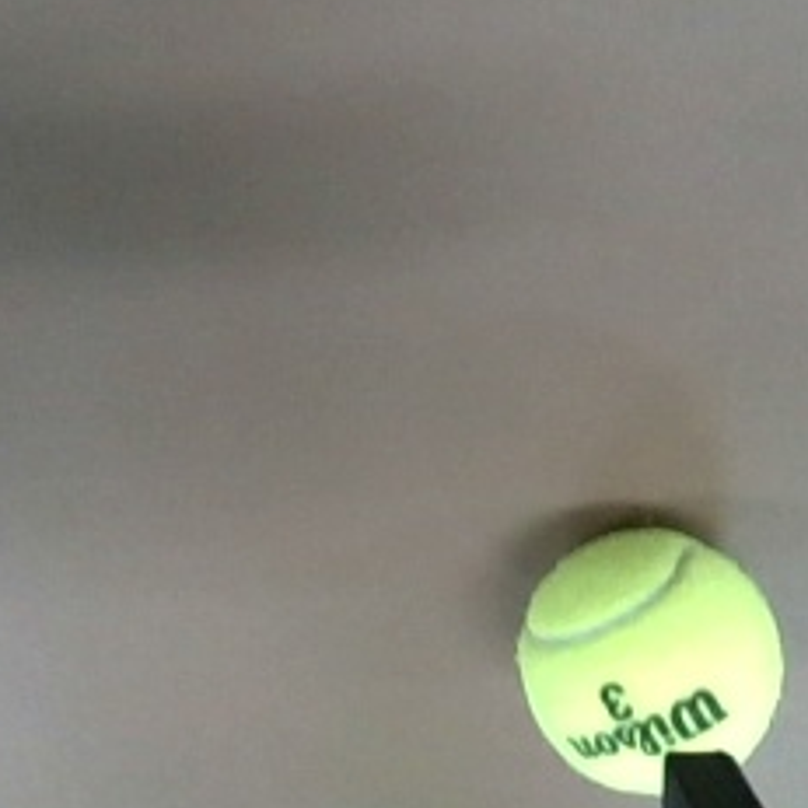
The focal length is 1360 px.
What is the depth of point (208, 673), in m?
0.411
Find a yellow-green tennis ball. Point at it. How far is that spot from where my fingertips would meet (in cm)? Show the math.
Where the fingertips would meet: pixel (265, 778), depth ≈ 16.4 cm
Yellow-green tennis ball: pixel (652, 638), depth ≈ 33.0 cm
Forward = object depth − fingertip depth = 33.0 − 16.4 = 16.6 cm
Right of the fingertips ≈ 8.3 cm
Down from the fingertips ≈ 2.6 cm
Distance = √(forward² + right² + down²) = √(16.6² + 8.3² + 2.6²) = 18.7 cm
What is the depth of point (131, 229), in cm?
32.4
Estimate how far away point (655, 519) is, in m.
0.370
